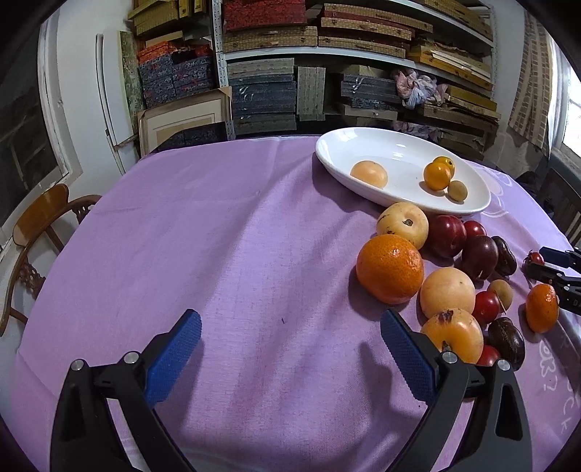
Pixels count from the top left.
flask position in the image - No flask in view
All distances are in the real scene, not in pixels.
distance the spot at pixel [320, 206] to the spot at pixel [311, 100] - 1259 millimetres
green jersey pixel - No green jersey in view
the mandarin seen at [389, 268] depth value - 126 millimetres
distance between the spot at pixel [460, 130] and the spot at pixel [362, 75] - 768 millimetres
